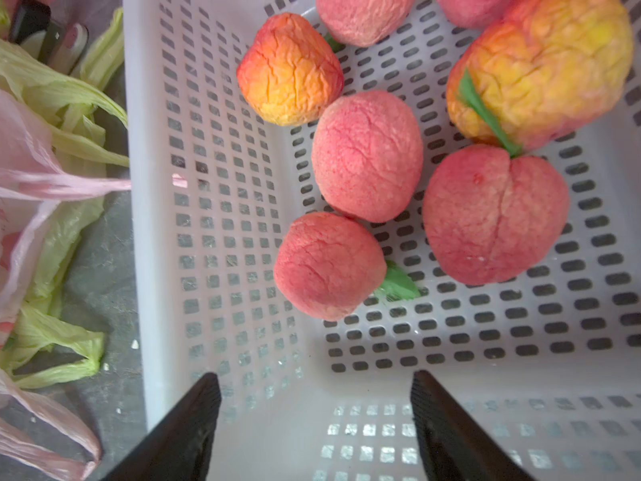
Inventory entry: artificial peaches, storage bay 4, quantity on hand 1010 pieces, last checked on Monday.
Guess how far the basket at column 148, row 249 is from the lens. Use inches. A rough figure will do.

5 inches

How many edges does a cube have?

Twelve edges

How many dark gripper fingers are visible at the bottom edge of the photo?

Two dark gripper fingers are visible.

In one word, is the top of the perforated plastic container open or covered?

Open

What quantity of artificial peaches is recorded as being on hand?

1010 pieces

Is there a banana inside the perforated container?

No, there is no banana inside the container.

